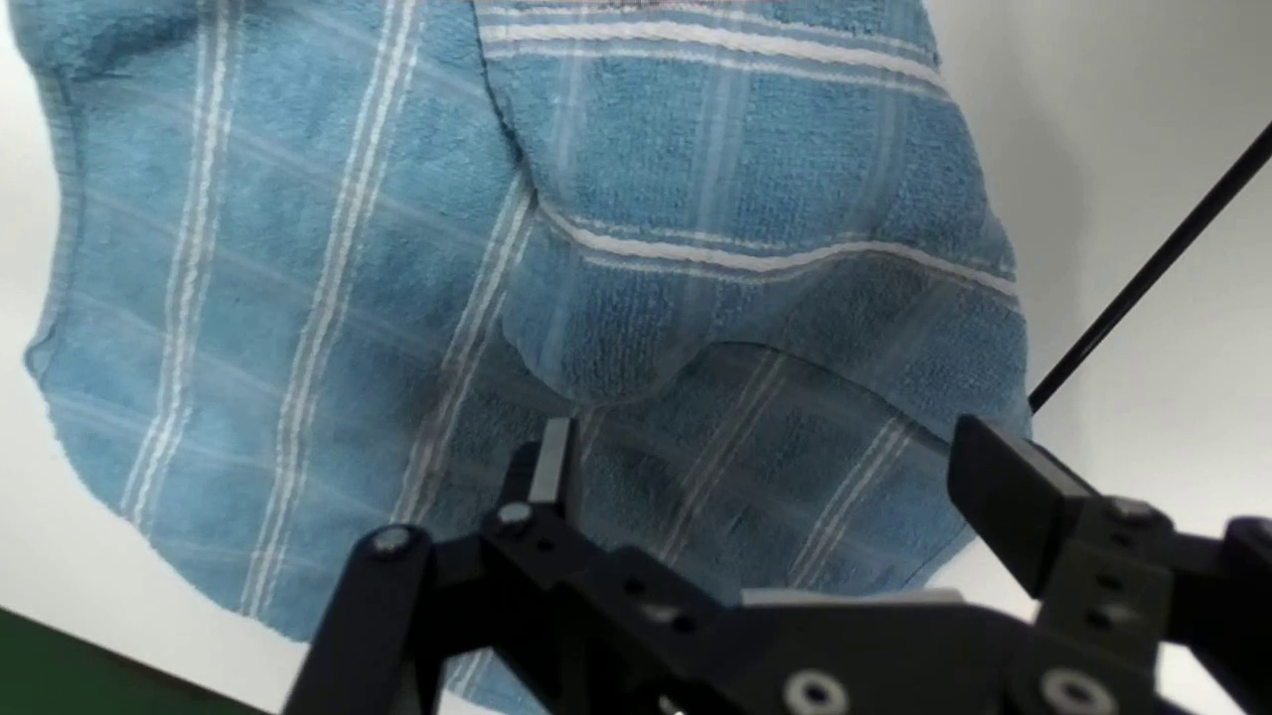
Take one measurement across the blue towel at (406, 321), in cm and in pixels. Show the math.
True size ≈ 38.9 cm
Endpoints: (39, 321), (1025, 321)
Size in pixels = 1025 - 39 = 986 px
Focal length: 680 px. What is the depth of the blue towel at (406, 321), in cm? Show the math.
Distance = focal length · true size / size in pixels = 680 · 38.9 / 986 = 26.8 cm
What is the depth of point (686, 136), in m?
0.187
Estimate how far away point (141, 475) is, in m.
0.305
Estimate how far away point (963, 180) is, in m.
0.204
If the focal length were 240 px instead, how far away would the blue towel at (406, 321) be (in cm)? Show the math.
Distance = focal length · true size / size in pixels = 240 · 38.9 / 986 = 9.5 cm
